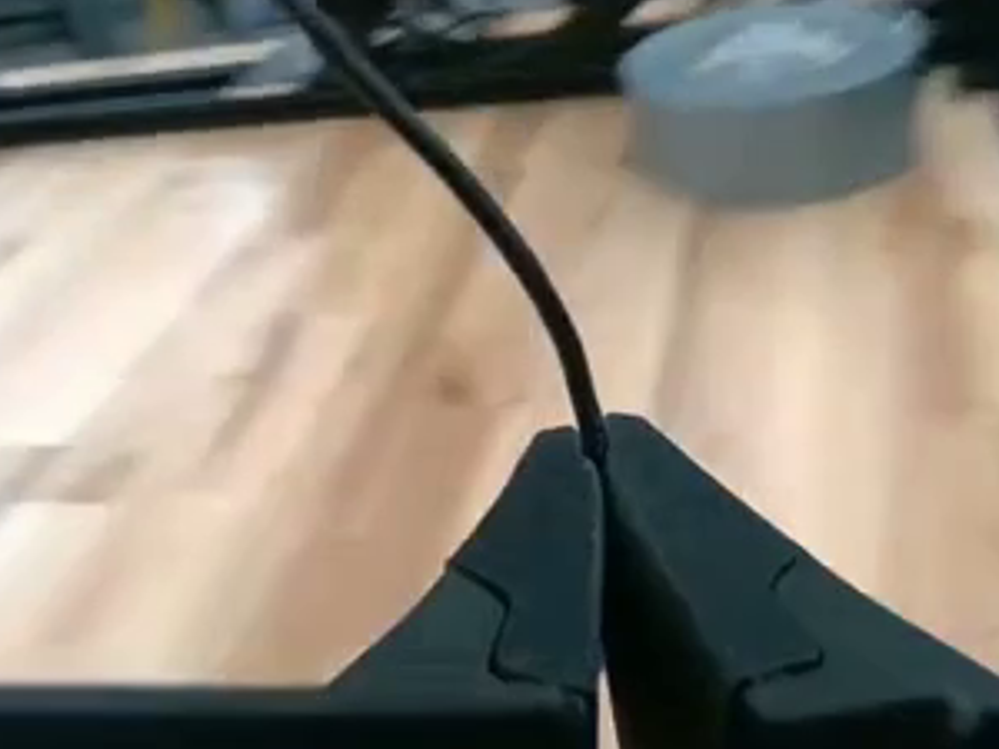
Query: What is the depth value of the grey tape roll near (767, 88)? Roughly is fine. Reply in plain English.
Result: The grey tape roll near (767, 88) appears at a camera distance of 472 millimetres.
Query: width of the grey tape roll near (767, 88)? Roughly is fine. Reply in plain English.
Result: The true width of the grey tape roll near (767, 88) is 125 millimetres.
